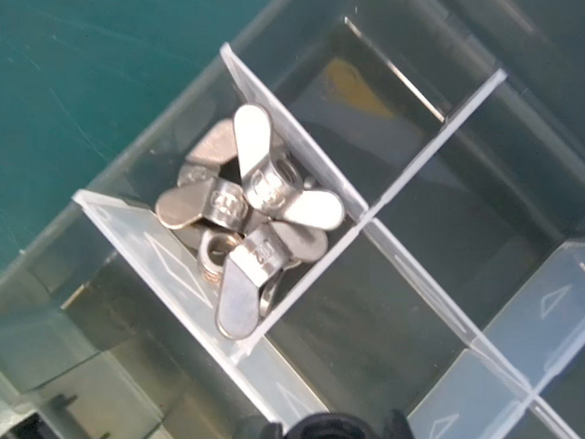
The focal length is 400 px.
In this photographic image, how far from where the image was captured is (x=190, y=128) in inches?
6.30

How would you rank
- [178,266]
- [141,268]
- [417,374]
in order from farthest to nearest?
[417,374] → [178,266] → [141,268]

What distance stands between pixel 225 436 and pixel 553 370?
0.441ft

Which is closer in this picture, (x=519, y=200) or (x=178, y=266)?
(x=178, y=266)

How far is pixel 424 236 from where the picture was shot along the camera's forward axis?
179 mm

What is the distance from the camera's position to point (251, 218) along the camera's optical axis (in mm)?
160

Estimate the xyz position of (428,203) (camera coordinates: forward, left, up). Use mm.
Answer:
(180, -62, 7)

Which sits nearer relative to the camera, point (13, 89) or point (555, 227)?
point (555, 227)

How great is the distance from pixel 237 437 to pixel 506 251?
0.471ft

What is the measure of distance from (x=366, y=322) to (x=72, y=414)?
118 mm

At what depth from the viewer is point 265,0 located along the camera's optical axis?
7.79 inches

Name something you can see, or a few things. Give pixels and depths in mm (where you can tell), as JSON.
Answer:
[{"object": "organizer box", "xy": [0, 347], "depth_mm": 150}, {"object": "divider", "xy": [421, 285]}]

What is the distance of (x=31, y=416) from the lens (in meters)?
0.142

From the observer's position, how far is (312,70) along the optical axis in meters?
0.189

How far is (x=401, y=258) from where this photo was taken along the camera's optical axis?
0.142 m

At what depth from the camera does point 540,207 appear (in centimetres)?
17.5

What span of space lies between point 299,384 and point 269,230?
64mm

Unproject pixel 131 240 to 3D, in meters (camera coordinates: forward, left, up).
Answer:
(0.139, 0.055, -0.007)
